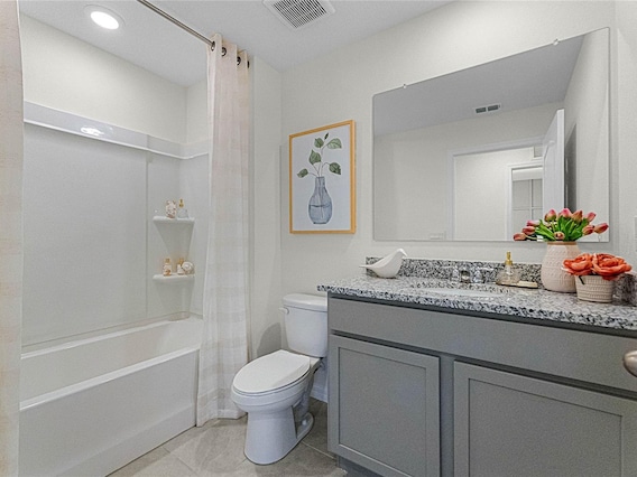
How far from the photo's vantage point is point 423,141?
1.85 meters

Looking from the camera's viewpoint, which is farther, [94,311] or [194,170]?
[194,170]

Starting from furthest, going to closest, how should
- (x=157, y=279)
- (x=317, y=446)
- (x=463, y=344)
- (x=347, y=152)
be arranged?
(x=157, y=279) → (x=347, y=152) → (x=317, y=446) → (x=463, y=344)

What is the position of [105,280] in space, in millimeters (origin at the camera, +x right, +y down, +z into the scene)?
(-1552, 306, 2290)

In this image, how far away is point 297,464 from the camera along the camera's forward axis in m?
1.60

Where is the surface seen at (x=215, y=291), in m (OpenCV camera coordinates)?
(-0.65, 0.34, 1.99)

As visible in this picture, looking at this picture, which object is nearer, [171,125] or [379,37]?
[379,37]

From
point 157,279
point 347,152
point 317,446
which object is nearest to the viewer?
point 317,446

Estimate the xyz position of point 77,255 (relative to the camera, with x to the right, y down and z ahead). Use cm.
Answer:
(-165, 12, 214)

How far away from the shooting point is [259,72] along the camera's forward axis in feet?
7.46

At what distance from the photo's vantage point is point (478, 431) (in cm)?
115

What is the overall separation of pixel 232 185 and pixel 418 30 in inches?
56.9

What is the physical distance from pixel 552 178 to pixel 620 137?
10.8 inches

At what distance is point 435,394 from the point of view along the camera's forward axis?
48.1 inches

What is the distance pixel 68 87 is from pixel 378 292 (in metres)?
2.41

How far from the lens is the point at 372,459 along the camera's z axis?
1377mm

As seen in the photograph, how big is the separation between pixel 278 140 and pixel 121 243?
4.69ft

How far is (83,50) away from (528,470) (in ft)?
10.8

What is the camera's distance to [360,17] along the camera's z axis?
6.11ft

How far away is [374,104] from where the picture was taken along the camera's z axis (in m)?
2.01

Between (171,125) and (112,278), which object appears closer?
(112,278)

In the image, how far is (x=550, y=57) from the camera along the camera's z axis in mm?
1508

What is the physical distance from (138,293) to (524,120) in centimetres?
280
